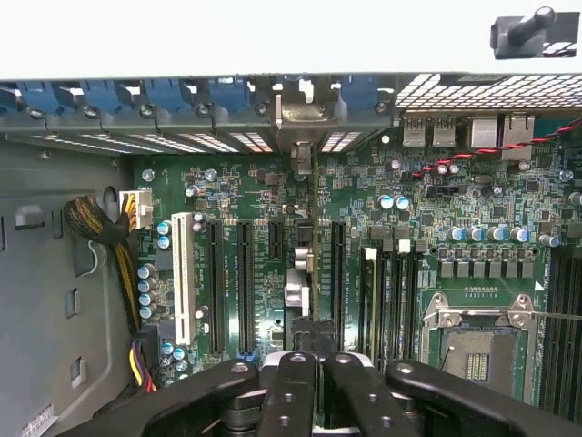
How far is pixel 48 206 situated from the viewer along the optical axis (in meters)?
0.17

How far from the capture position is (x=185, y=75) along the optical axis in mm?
84

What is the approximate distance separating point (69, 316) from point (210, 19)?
170mm

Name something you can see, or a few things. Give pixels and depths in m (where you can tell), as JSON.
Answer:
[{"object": "gpu", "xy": [315, 246]}, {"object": "motherboard", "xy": [454, 209], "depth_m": 0.232}, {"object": "empty processor socket", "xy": [478, 342], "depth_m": 0.238}, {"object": "blue latches", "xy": [163, 90], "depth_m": 0.111}]

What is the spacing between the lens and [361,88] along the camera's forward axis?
0.11 meters

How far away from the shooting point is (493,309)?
0.774ft

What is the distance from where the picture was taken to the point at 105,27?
0.08 m

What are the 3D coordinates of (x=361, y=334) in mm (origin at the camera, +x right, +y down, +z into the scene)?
(48, 75, 241)

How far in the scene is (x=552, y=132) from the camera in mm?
217

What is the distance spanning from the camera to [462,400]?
87 millimetres

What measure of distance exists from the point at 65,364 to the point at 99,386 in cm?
3.9

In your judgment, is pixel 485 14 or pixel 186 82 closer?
pixel 485 14

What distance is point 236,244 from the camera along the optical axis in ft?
0.79

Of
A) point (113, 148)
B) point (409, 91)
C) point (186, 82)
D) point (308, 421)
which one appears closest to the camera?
point (308, 421)

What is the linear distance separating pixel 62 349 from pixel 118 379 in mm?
64

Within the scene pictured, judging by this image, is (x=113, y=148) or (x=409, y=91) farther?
(x=113, y=148)

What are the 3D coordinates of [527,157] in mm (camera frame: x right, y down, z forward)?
(134, -37, 199)
